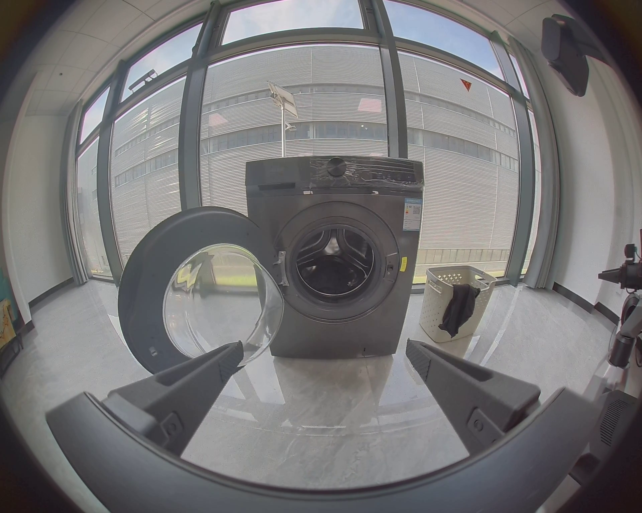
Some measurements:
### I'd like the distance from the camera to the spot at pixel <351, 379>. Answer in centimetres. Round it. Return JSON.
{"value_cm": 64}

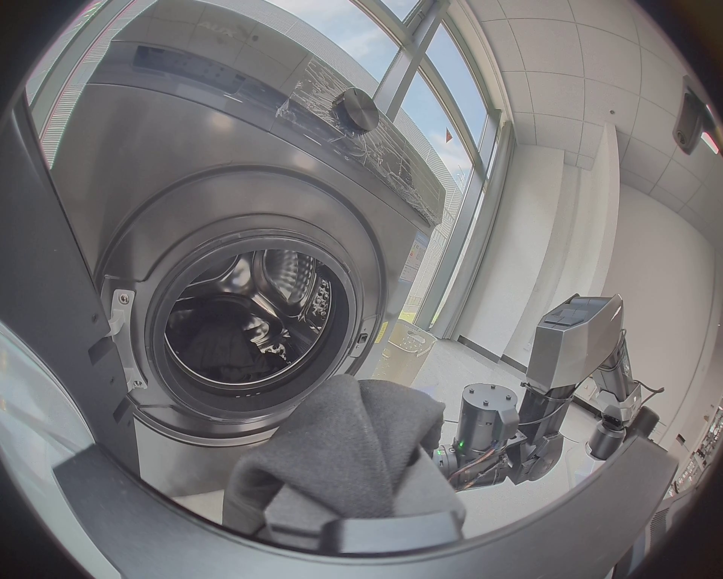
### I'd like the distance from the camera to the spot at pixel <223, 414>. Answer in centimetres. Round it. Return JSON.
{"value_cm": 24}

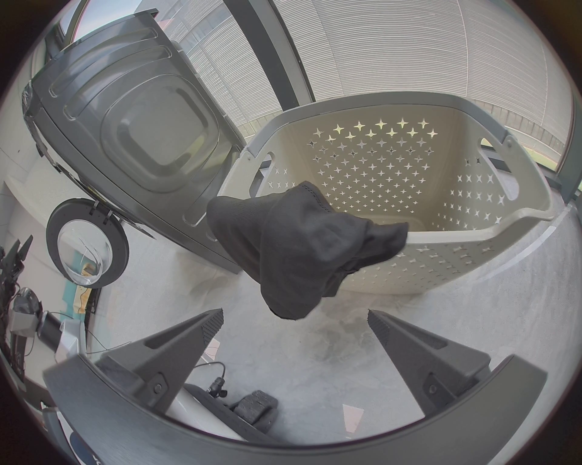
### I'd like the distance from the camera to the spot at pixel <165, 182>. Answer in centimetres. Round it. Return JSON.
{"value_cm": 29}

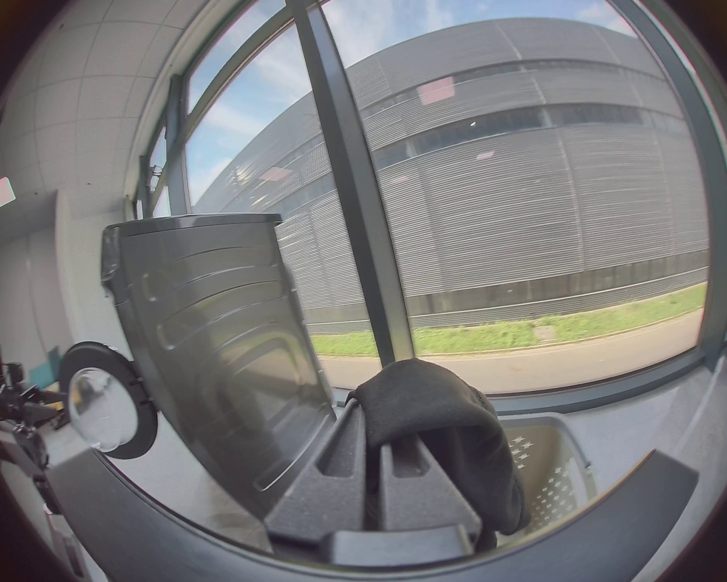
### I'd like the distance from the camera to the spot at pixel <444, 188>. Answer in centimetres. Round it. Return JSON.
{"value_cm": 54}

